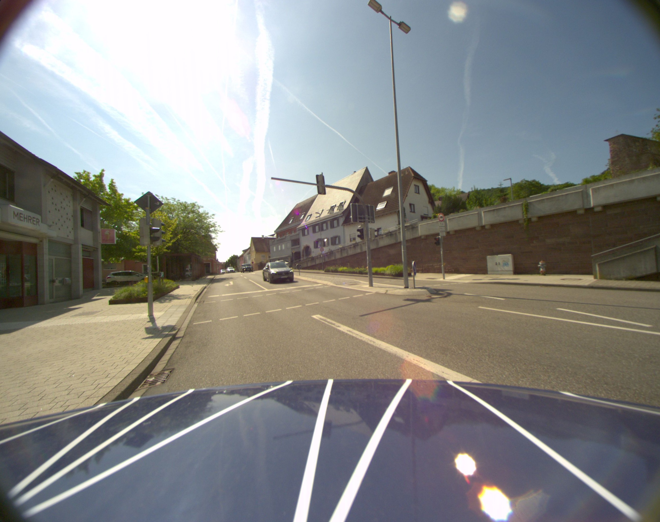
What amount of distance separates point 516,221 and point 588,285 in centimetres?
616

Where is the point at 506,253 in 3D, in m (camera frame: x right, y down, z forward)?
(11.83, -0.67, 15.62)

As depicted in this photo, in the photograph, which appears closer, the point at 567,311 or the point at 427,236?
the point at 567,311

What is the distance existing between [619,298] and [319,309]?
9889 millimetres

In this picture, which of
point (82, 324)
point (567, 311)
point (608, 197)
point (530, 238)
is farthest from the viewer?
point (530, 238)

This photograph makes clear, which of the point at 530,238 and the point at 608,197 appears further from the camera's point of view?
the point at 530,238

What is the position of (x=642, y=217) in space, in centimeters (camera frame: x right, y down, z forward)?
(1483, -217, 1106)

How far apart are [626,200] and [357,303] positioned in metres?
14.2

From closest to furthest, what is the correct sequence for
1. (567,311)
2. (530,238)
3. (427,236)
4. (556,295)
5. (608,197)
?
(567,311), (556,295), (608,197), (530,238), (427,236)

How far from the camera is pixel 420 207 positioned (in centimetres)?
3082

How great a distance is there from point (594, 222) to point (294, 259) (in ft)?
141

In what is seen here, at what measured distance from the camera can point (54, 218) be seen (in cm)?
997

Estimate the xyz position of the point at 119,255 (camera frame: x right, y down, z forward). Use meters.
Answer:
(-17.77, -0.73, 19.45)

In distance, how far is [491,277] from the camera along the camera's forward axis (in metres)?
15.5

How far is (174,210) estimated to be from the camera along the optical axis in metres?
27.2

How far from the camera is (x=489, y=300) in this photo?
7.71m

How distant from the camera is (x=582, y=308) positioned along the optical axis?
615 centimetres

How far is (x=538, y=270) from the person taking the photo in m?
14.3

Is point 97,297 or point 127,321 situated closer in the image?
point 127,321

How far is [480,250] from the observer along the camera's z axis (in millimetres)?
16924

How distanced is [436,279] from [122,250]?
25530 mm

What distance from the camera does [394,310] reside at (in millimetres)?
7130

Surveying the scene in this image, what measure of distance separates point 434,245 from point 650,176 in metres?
11.1
